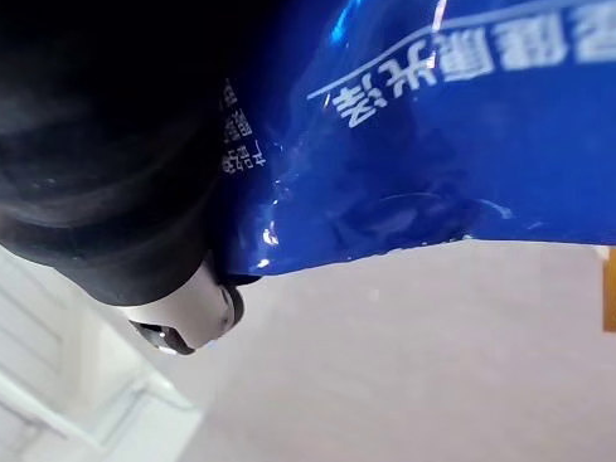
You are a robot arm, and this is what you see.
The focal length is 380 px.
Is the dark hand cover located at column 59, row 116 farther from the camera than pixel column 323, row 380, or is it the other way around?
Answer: pixel column 323, row 380
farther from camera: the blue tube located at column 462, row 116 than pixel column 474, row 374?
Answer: No
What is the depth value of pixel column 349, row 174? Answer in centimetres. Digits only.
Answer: 6.5
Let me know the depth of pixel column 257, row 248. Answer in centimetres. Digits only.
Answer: 7.9
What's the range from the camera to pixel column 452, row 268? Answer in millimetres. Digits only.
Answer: 618
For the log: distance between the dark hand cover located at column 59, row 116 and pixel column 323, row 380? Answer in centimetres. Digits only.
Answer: 109.4
